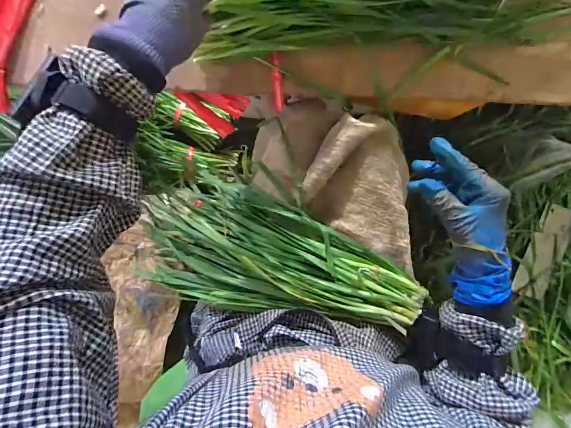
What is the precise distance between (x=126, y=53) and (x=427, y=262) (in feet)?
1.957

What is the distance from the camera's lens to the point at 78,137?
25.6 centimetres

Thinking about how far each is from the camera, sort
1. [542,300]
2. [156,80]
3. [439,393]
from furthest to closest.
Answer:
[542,300], [439,393], [156,80]

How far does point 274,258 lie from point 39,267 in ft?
0.873

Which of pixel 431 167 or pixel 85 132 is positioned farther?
pixel 431 167

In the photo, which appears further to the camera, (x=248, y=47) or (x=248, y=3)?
(x=248, y=47)

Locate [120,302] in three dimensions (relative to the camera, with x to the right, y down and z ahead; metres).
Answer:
(-0.334, 0.180, 0.632)

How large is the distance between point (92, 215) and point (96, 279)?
8.3cm

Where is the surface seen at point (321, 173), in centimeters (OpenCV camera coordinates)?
(4.7, -5.3, 40.7)

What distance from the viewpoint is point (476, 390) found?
0.343m

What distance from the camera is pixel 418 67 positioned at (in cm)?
41.0

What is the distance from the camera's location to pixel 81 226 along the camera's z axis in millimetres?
255

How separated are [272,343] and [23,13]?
1.825ft

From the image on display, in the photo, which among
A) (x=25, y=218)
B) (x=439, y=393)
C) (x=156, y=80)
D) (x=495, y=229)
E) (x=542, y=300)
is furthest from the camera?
(x=542, y=300)

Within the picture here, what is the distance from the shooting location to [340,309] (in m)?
0.420

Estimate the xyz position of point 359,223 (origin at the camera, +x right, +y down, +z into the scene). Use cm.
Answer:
(10.0, 1.3, 42.2)

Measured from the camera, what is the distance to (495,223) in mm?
323

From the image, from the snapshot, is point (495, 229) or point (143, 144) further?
point (143, 144)

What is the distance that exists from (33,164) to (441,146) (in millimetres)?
391

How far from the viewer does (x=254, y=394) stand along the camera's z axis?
0.827 ft

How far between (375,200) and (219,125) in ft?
0.842

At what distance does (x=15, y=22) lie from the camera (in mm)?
426

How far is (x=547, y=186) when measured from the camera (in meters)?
0.549
